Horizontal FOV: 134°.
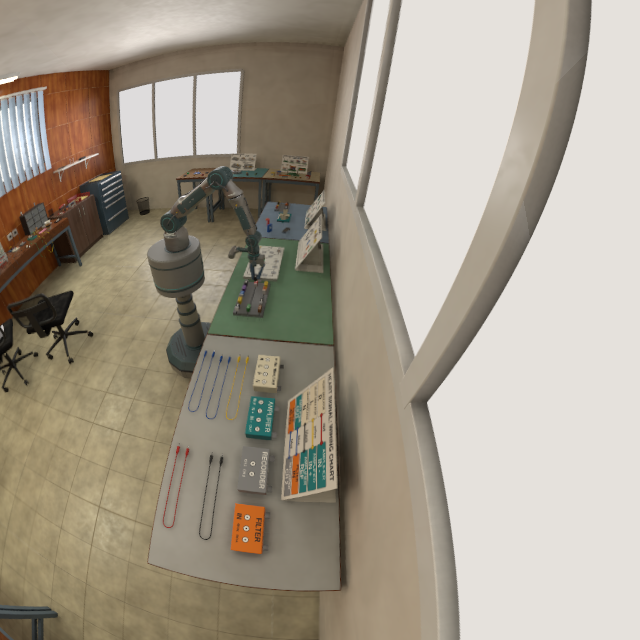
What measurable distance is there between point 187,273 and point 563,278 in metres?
1.632

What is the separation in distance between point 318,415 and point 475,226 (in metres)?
0.762

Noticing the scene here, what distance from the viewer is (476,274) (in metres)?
0.243

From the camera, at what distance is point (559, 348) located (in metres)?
0.158

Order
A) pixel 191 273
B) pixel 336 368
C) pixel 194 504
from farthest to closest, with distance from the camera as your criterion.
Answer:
pixel 191 273, pixel 336 368, pixel 194 504

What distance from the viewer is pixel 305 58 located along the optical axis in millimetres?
2787

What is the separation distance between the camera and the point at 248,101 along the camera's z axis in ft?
10.675

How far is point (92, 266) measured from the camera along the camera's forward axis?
290.4cm

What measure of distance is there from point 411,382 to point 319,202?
229.7cm

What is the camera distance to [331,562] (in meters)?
0.658

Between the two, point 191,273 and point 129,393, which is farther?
point 129,393

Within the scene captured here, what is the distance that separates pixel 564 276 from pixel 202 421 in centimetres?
115.6

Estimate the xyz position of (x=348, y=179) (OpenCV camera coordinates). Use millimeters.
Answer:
(146, -721, 1279)

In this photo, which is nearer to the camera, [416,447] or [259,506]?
[416,447]

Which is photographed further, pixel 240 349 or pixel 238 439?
pixel 240 349

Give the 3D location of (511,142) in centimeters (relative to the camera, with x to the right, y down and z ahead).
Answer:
(17.4, -16.1, 16.9)

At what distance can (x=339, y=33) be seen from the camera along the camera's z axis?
2.057m

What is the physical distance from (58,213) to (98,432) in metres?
3.349

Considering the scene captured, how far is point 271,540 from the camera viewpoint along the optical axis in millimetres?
697

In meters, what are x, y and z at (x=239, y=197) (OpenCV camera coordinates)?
(-0.394, -0.599, 1.213)

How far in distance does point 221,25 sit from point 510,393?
404.4 cm

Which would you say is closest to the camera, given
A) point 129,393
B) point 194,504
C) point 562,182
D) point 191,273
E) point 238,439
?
point 562,182

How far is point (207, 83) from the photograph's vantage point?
294.4 centimetres
